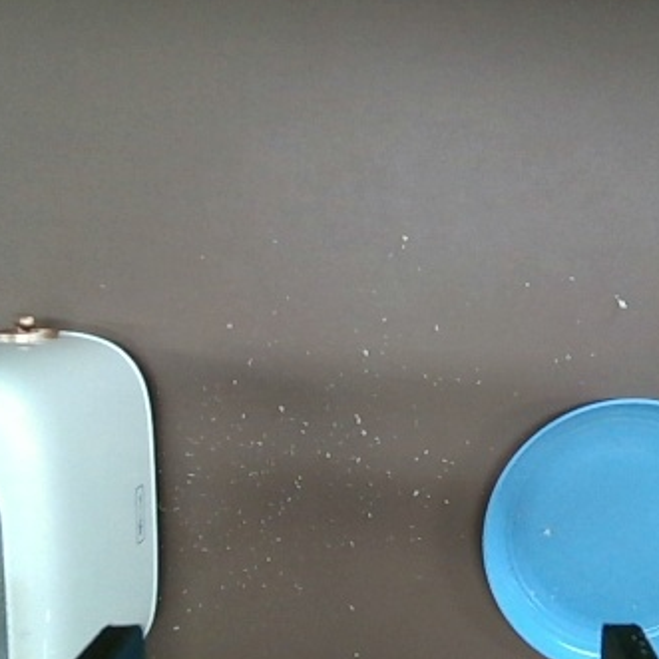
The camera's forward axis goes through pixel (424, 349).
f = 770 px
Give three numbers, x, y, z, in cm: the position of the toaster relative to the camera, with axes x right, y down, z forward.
(-20.2, 4.5, 37.3)
